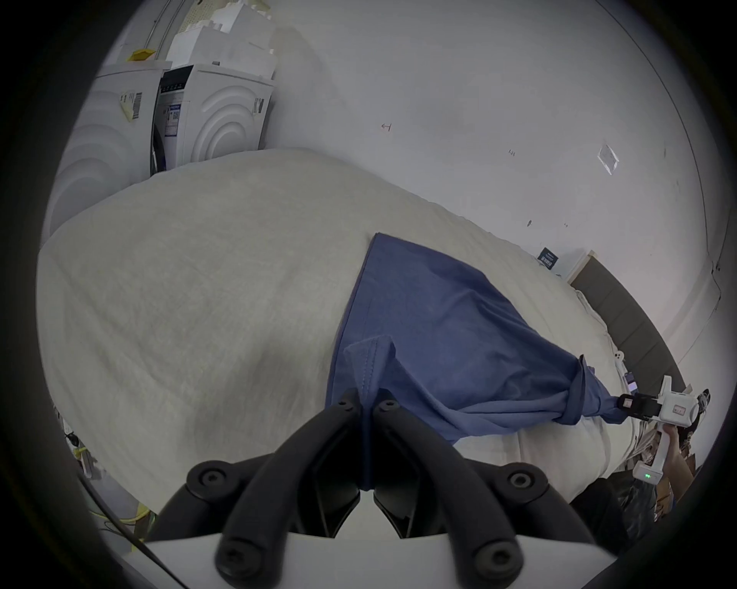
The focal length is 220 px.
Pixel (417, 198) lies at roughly 0.881 metres from the camera.
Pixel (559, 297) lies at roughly 0.736 metres from the camera.
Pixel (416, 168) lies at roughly 0.982 metres from the camera.
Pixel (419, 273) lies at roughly 0.354 metres from the camera.
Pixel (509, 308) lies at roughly 0.367 metres from the camera.
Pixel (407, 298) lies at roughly 0.297 metres from the camera.
